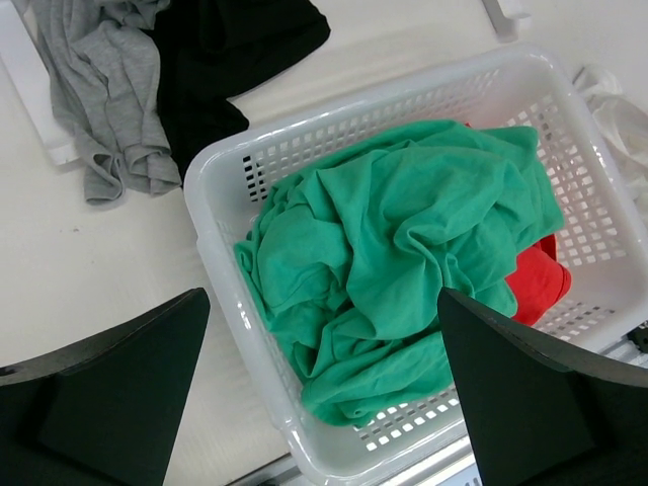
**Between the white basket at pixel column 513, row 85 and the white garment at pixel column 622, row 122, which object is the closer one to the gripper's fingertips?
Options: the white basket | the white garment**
the white basket

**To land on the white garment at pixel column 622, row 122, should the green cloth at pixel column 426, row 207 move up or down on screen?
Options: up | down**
up

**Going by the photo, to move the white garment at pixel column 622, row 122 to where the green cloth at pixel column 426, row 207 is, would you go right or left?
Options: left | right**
left

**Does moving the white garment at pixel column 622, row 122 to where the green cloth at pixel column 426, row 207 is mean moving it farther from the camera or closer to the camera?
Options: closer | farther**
closer

